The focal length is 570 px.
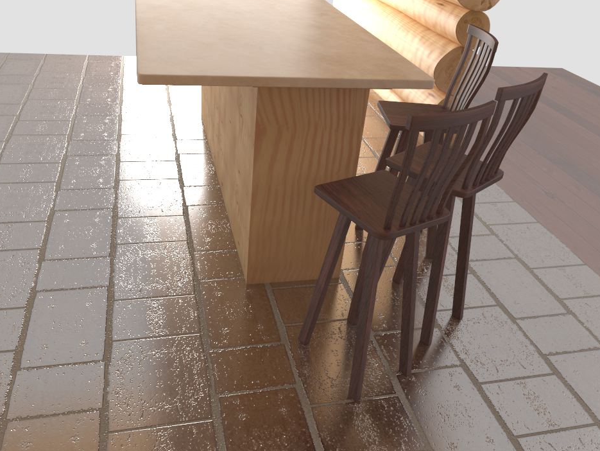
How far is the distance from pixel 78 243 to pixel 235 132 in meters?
1.11

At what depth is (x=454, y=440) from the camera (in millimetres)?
2350

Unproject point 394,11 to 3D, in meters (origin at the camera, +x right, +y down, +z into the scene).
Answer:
(0.95, -2.15, 5.72)

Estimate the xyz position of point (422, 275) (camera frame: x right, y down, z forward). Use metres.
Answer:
(0.72, 0.30, 3.34)

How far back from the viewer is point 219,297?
2998mm

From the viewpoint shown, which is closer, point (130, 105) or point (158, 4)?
point (158, 4)

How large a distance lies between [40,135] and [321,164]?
2756 mm

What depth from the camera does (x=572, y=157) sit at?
5.16m

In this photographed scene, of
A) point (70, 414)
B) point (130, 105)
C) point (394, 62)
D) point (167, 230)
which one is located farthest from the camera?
point (130, 105)

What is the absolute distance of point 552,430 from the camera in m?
2.44

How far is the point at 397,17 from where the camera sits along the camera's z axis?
5.57m

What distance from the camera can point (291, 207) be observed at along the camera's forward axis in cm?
292

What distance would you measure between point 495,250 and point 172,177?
228cm

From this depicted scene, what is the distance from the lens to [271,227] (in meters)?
2.96

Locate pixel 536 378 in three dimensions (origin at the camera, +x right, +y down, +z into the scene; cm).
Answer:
(112, 73, 270)

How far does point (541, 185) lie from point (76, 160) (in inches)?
142

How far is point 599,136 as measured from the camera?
225 inches

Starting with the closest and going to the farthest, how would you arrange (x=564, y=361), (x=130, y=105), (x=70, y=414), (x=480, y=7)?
1. (x=70, y=414)
2. (x=564, y=361)
3. (x=480, y=7)
4. (x=130, y=105)

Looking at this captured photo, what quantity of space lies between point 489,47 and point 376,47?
639 millimetres

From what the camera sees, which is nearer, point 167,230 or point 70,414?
point 70,414

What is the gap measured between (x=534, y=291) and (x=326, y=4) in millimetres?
2167

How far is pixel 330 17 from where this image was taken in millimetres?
3263

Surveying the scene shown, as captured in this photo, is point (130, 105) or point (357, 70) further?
point (130, 105)
